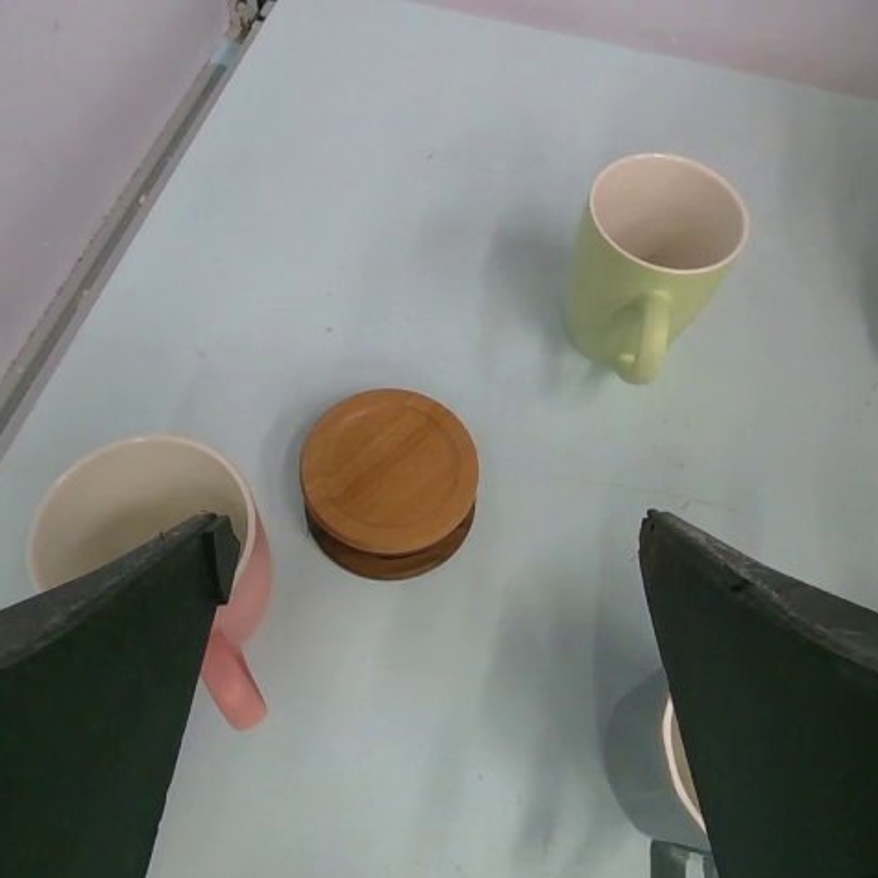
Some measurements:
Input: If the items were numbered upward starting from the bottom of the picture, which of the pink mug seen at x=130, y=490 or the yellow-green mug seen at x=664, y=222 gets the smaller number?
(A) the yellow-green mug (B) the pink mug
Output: B
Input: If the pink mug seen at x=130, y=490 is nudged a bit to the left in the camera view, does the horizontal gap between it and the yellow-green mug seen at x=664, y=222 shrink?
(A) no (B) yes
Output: A
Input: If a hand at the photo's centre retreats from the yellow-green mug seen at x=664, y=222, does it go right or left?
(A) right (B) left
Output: B
